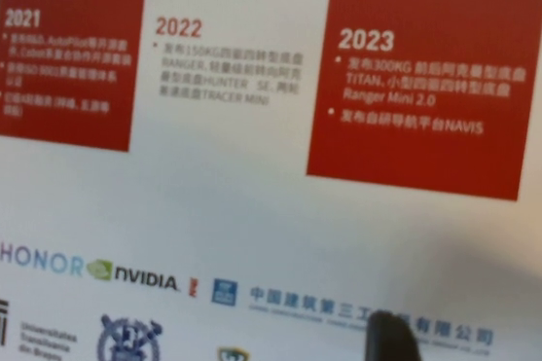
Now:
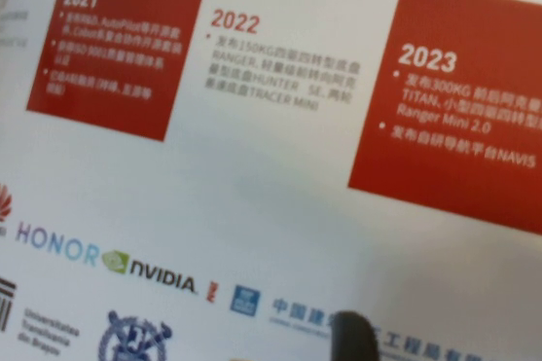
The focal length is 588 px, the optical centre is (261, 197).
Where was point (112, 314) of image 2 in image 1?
[104, 318]
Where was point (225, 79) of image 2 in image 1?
[177, 85]
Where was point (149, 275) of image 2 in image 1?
[133, 279]
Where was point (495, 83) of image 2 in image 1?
[435, 55]
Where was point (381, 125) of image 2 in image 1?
[330, 110]
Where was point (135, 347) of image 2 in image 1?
[130, 346]
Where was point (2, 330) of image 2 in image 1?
[2, 344]
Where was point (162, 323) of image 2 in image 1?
[151, 321]
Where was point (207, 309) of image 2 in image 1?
[191, 304]
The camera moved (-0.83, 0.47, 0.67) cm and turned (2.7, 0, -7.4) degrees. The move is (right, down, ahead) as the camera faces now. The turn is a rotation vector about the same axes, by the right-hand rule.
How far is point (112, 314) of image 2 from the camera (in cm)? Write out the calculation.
In image 1: (104, 318)
Lens distortion: small
Corrected for the turn = (104, 318) rotated by (-2.7, 0, 7.4) degrees = (86, 326)
Disparity in x = 86 - 112 = -26 px
Pixels from centre = 86 - 261 = -175 px
Depth = (focal length * move right - pixels from centre * move ahead) / disparity = (588 * (-0.83) - (-175) * 0.67) / (-26) = (-488.04 - (-117.25)) / (-26) = -370.79 / (-26) = 14.3 cm
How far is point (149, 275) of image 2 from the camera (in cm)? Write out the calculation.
In image 1: (133, 279)
Lens distortion: small
Corrected for the turn = (133, 279) rotated by (-2.7, 0, 7.4) degrees = (121, 290)
Disparity in x = 121 - 149 = -28 px
Pixels from centre = 121 - 261 = -140 px
Depth = (focal length * move right - pixels from centre * move ahead) / disparity = (588 * (-0.83) - (-140) * 0.67) / (-28) = (-488.04 - (-93.8)) / (-28) = -394.24 / (-28) = 14.1 cm
